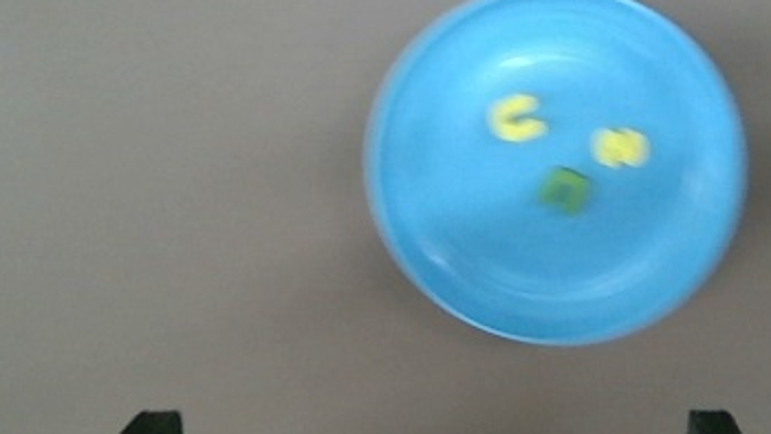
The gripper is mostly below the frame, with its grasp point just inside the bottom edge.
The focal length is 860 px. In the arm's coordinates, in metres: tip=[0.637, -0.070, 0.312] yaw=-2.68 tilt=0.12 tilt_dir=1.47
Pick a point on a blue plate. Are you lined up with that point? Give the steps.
Blue plate: at (556, 135)
Going straight down, the gripper lands at: (508, 113)
Error right in the image ≈ 0.026 m
Error up in the image ≈ -0.013 m
Image right, in the arm's axes = (cos(yaw), sin(yaw)) = (cos(-2.68), sin(-2.68)) = (-0.895, -0.445)
Image up, in the arm's axes = (-sin(yaw), cos(yaw)) = (0.445, -0.895)
Move = error right * image right + error up * image up = 0.026 * (-0.895, -0.445) + (-0.013) * (0.445, -0.895) = (-0.029, 0.000) m
Goal = tip + move = (0.637, -0.070) + (-0.029, 0.000) = (0.608, -0.070) m
Distance to move = sqrt((-0.029)^2 + 0.000^2) = 0.029 m
Lined up (within 0.02 m)? 0.029 >= 0.02, so no
